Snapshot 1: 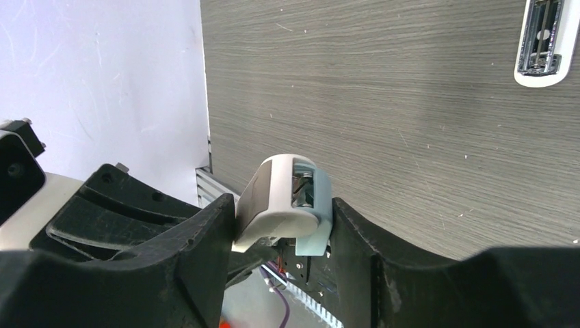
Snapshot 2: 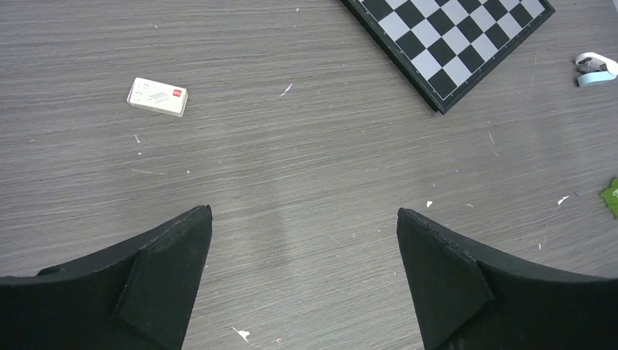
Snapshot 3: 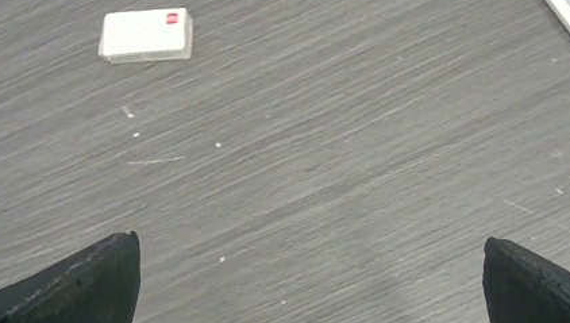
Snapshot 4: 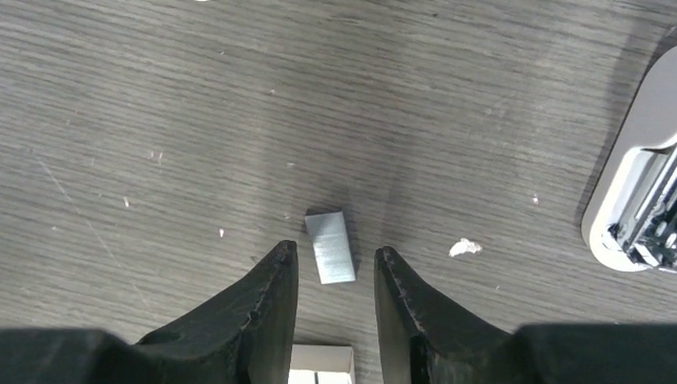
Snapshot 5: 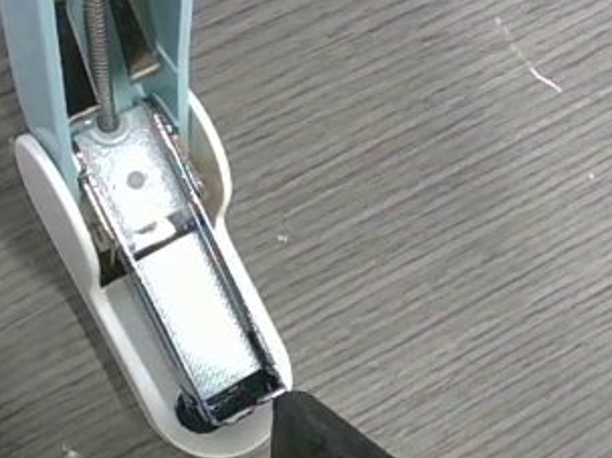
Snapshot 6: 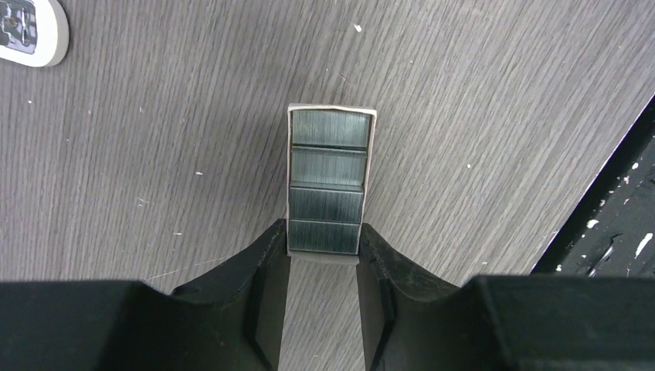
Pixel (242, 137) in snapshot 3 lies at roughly 37.4cm from the camera.
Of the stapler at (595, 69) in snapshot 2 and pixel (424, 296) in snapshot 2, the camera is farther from the stapler at (595, 69) in snapshot 2.
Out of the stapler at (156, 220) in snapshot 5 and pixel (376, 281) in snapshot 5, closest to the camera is the stapler at (156, 220) in snapshot 5.
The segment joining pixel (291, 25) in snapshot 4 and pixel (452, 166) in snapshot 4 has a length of 6.3cm.
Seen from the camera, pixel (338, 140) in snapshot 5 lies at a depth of 17.4cm.
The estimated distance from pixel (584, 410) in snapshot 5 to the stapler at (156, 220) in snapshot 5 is 10.3cm.
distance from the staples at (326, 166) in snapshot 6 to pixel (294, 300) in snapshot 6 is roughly 9.6cm
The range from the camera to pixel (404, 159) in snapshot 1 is 30.8cm.
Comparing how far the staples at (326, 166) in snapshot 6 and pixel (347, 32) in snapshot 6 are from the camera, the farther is pixel (347, 32) in snapshot 6.
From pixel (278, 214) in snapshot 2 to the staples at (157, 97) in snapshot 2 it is 18.9cm.
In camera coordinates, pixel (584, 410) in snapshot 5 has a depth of 19.0cm.
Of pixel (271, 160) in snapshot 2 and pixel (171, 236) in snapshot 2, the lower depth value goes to pixel (171, 236) in snapshot 2.
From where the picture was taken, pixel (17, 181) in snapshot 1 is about 16.4cm away.
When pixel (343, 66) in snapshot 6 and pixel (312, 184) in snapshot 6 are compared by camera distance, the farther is pixel (343, 66) in snapshot 6.
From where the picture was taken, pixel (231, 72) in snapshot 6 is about 14.0cm away.
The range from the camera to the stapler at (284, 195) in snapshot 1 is 12.5cm.
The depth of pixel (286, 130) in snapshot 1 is 44.5cm.
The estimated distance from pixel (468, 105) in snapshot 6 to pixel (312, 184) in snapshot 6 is 8.1cm.
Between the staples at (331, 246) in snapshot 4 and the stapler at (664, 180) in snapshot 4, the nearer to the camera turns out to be the stapler.
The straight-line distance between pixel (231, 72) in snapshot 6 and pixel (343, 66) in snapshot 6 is 4.7cm.
